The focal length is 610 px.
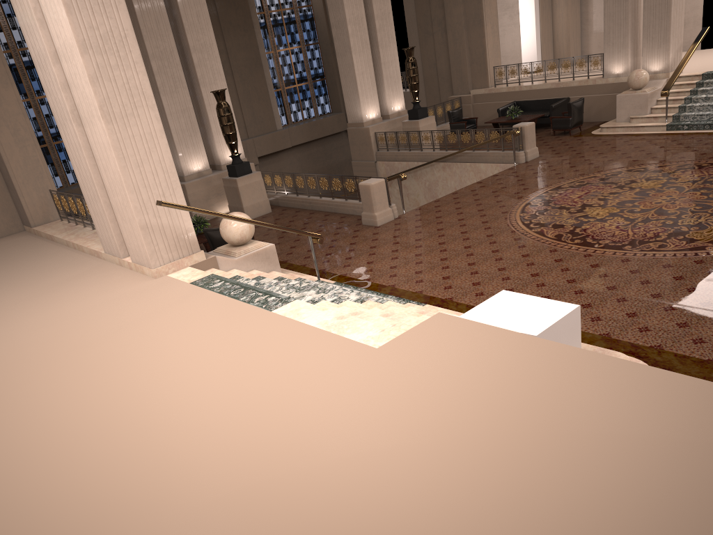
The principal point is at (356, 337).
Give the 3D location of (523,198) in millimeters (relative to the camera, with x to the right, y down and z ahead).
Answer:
(3171, -2656, 11663)

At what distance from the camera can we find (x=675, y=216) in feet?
30.5

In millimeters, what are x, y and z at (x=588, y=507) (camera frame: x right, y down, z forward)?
(1147, 839, 3038)

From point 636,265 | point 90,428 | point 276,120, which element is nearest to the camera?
point 90,428

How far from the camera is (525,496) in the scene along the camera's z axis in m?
3.18

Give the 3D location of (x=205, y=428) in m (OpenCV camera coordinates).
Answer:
(-1.07, 0.64, 4.35)

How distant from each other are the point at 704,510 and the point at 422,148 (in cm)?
1479

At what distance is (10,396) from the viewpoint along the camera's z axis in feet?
17.8

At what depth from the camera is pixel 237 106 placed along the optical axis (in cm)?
2215

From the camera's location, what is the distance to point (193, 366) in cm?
531

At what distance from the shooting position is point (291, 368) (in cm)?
494

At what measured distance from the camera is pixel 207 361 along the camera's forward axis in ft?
17.5

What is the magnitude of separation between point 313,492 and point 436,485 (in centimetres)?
70

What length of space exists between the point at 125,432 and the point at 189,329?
5.81 ft

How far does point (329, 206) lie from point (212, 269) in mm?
5588

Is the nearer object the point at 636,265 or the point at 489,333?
the point at 489,333

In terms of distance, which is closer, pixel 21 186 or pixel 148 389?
pixel 148 389

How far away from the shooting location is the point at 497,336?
481 centimetres

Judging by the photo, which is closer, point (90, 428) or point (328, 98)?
point (90, 428)

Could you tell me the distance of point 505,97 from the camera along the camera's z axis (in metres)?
19.1

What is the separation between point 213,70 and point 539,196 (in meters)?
8.22

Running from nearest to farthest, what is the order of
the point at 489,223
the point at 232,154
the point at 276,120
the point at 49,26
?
the point at 49,26
the point at 489,223
the point at 232,154
the point at 276,120

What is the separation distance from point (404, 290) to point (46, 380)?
4.72m
